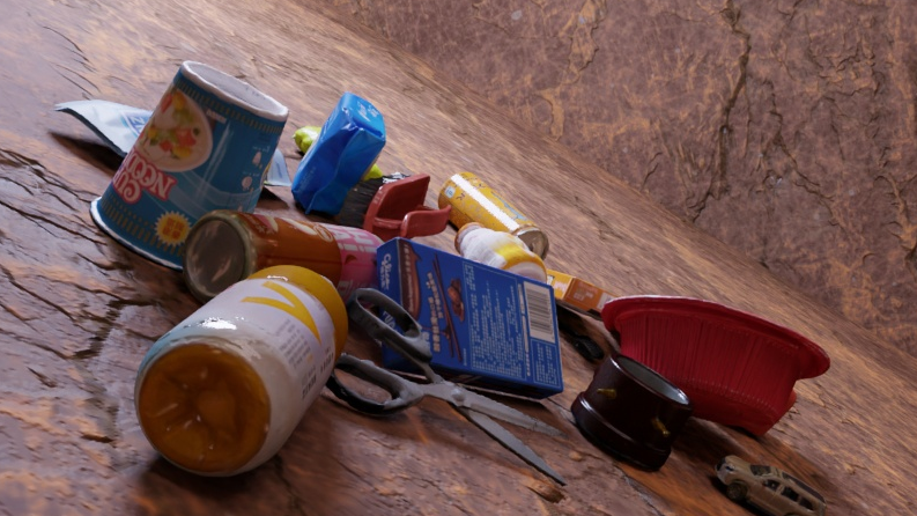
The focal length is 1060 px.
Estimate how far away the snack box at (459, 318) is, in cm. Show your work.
Opposite edges: (377, 288), (559, 346)
Physical size across the view: about 13.2 cm
Apparent size = sqrt((559 - 377)^2 + (346 - 288)^2) = 191 px
Distance from the camera = focal length * physical size / apparent size = 1060 * 13.2 / 191 = 73.3 cm
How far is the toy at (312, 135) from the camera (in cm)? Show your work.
Opposite edges: (293, 135), (381, 169)
Physical size across the view: about 9.9 cm
Apparent size = sqrt((381 - 293)^2 + (169 - 135)^2) = 94 px
Distance from the camera = focal length * physical size / apparent size = 1060 * 9.9 / 94 = 111.6 cm
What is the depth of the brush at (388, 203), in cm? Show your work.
Opposite edges: (340, 223), (449, 208)
Physical size across the view: about 9.8 cm
Apparent size = sqrt((449 - 340)^2 + (223 - 208)^2) = 110 px
Distance from the camera = focal length * physical size / apparent size = 1060 * 9.8 / 110 = 94.4 cm
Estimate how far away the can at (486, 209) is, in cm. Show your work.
Opposite edges: (445, 181), (543, 259)
Physical size across the view: about 13.5 cm
Apparent size = sqrt((543 - 445)^2 + (259 - 181)^2) = 125 px
Distance from the camera = focal length * physical size / apparent size = 1060 * 13.5 / 125 = 114.5 cm
